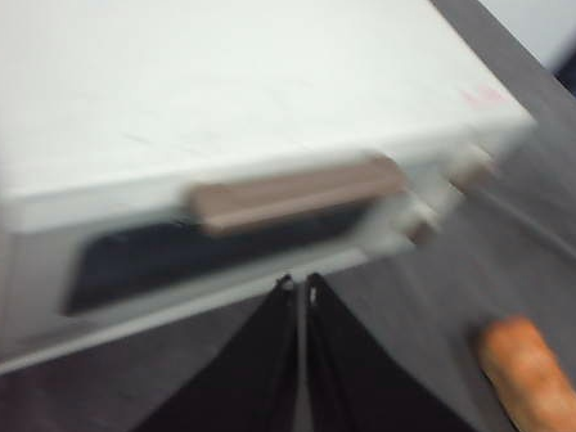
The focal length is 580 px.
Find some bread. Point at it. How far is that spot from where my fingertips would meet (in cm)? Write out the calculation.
Where the fingertips would meet: pixel (307, 292), depth ≈ 12.3 cm
Bread: pixel (531, 381), depth ≈ 49.1 cm
Forward = object depth − fingertip depth = 49.1 − 12.3 = 36.8 cm
Right of the fingertips ≈ 19.0 cm
Down from the fingertips ≈ 16.2 cm
Distance = √(forward² + right² + down²) = √(36.8² + 19.0² + 16.2²) = 44.5 cm
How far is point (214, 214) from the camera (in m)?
0.273
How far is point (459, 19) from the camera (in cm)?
104.8
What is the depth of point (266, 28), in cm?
37.6
